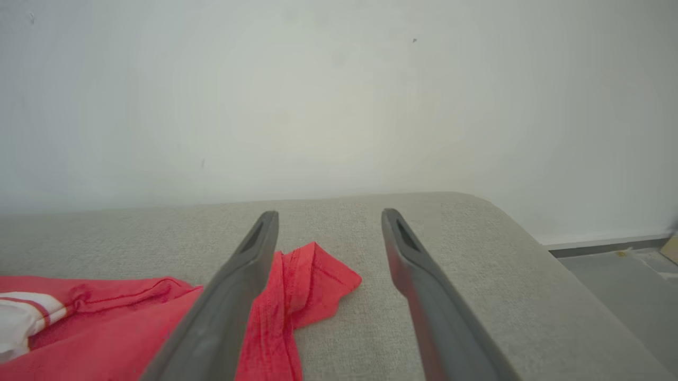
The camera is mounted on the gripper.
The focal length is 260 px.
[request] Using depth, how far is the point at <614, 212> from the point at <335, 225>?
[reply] 83.7 centimeters.
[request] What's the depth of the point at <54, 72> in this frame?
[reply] 39.6 centimeters.
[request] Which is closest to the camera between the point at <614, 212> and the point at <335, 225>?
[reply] The point at <335, 225>.
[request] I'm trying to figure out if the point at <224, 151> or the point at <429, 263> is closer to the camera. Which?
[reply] The point at <429, 263>.
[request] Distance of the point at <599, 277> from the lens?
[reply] 68.7 centimeters.
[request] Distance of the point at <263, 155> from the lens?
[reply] 51.9 centimeters.
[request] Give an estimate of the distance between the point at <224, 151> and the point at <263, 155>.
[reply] 7.5 centimeters.
